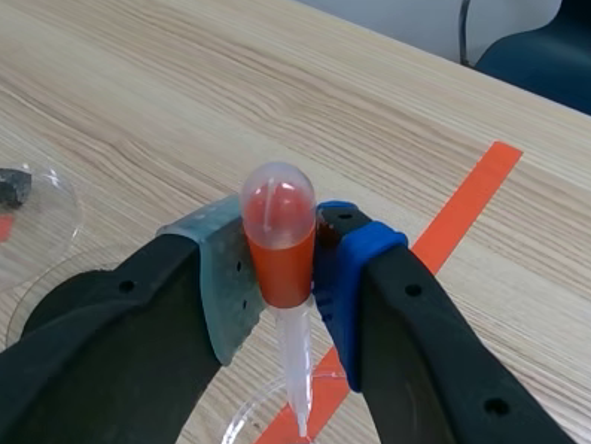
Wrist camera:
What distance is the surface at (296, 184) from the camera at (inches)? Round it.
Looks like 4 inches.
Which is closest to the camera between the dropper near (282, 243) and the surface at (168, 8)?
The dropper near (282, 243) is closest.
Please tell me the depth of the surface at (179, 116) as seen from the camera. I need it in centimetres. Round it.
I'd estimate 40 centimetres.
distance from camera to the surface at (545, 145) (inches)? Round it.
It's about 15 inches away.
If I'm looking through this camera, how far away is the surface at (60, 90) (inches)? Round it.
Approximately 17 inches.
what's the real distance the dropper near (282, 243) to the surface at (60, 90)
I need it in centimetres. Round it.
Approximately 37 centimetres.
